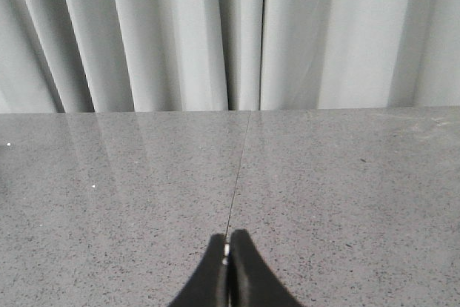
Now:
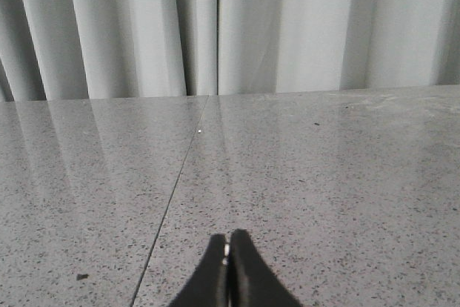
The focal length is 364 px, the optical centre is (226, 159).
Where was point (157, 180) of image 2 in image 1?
[205, 233]
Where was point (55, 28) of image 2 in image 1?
[101, 42]
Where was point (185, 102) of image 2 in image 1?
[227, 117]
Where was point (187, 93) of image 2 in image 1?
[229, 108]
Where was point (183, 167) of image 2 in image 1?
[229, 215]
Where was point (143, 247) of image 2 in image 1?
out of view
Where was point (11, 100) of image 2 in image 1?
[62, 111]
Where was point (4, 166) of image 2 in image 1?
[64, 203]
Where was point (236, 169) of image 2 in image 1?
[281, 222]
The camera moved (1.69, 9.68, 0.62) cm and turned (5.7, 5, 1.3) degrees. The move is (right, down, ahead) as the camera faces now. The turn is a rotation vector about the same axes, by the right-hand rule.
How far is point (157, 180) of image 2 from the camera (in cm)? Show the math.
Match in image 1: (205, 233)
Lens distortion: small
Without the rotation = (205, 233) rotated by (-5.7, -5, -1.3) degrees = (174, 273)
Disparity in y = 273 - 180 = 93 px
Pixels from centre = 273 - 159 = 114 px
Depth = (focal length * move down - pixels from centre * move ahead) / disparity = (364 * 9.68 - 114 * 0.62) / 93 = (3523.52 - 70.68) / 93 = 3452.84 / 93 = 37.1 cm
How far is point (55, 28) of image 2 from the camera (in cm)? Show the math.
Match in image 1: (101, 42)
Lens distortion: small
Without the rotation = (101, 42) rotated by (-5.7, -5, -1.3) degrees = (66, 81)
Disparity in y = 81 - 28 = 53 px
Pixels from centre = 81 - 159 = -78 px
Depth = (focal length * move down - pixels from centre * move ahead) / disparity = (364 * 9.68 - (-78) * 0.62) / 53 = (3523.52 - (-48.36)) / 53 = 3571.88 / 53 = 67.4 cm
